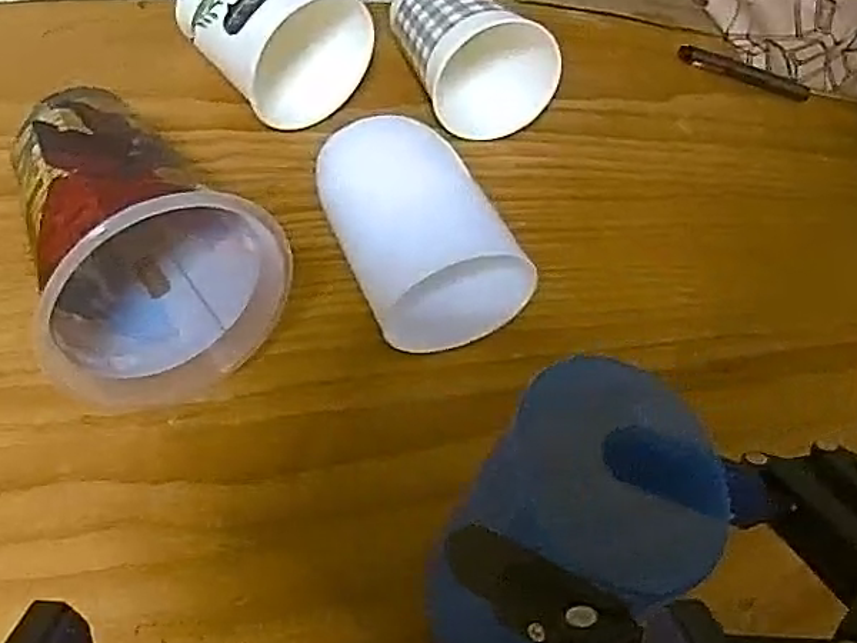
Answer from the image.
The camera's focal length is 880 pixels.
<question>Estimate the white cup at (439, 265)'s real width, not how big it looks in the image. Reply in plain English.</question>
<answer>To fit around the white cup at (439, 265), the fingers should spread 5.9 centimeters.</answer>
<question>Report the longest visible dimension of the white cup at (439, 265). Reply in plain English.</question>
<answer>The true length of the white cup at (439, 265), not its pixel size, is 10.2 centimeters.</answer>
<question>What depth does the camera see the white cup at (439, 265) at? Reply in plain English.</question>
<answer>The distance between the lens and the white cup at (439, 265) is 31.2 centimeters.</answer>
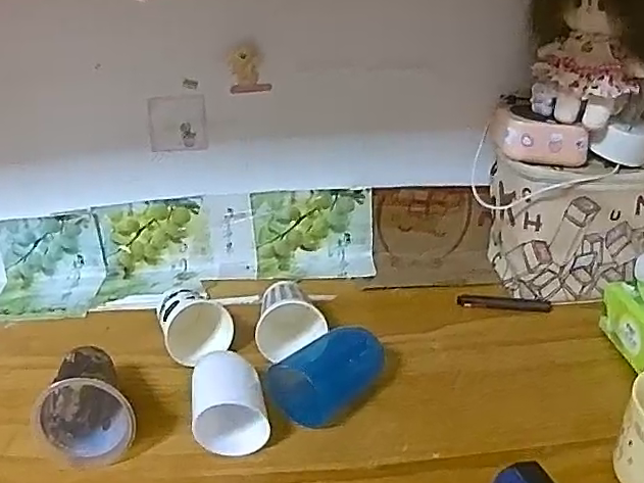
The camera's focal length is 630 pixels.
<question>What depth does the camera see the white cup at (229, 402) at? Reply in plain English.</question>
<answer>The distance between the lens and the white cup at (229, 402) is 52.0 centimeters.</answer>
